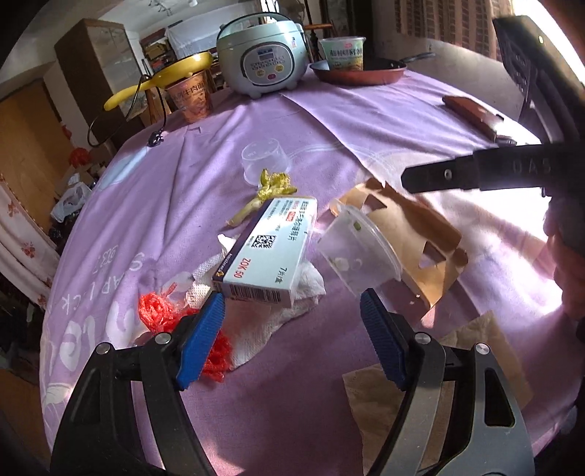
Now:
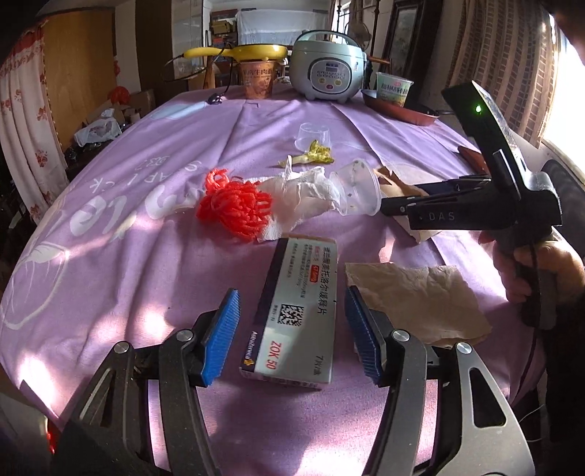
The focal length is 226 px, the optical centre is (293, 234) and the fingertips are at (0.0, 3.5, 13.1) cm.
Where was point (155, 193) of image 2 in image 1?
[112, 314]
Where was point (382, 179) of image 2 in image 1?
[372, 201]
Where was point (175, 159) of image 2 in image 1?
[123, 249]
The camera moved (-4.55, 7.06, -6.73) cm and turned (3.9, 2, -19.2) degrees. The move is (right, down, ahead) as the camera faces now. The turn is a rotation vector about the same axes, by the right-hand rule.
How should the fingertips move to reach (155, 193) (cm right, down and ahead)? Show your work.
Match in image 1: (112, 314)
Lens distortion: too large to triangulate
Estimated depth ≈ 21.3 cm
Right of the camera ≈ -15.2 cm
Down from the camera ≈ -4.5 cm
From the fingertips = (right, down, depth) − fingertips = (-15.2, -4.5, 21.3) − (0.0, 3.5, 13.1) = (-15.2, -8.0, 8.2) cm
Between the fingers? no
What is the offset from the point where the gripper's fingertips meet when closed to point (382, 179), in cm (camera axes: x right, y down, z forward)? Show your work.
Match in image 1: (372, 201)
Lens distortion: small
Without the rotation = (372, 201) rotated by (-3.9, -2, 19.2) degrees = (367, 243)
Parallax in y = 243 − 179 = 64 px
Pixels from centre = 243 − 234 = 9 px
Depth = (focal length × move down − pixels from centre × move ahead) / parallax = (226 × 7.06 − 9 × (-6.73)) / 64 = (1595.56 − (-60.57)) / 64 = 1656.13 / 64 = 25.9 cm
Right of the camera ≈ 11.1 cm
Down from the camera ≈ -6.8 cm
From the fingertips = (right, down, depth) − fingertips = (11.1, -6.8, 25.9) − (0.0, 3.5, 13.1) = (11.1, -10.3, 12.8) cm
Between the fingers? no
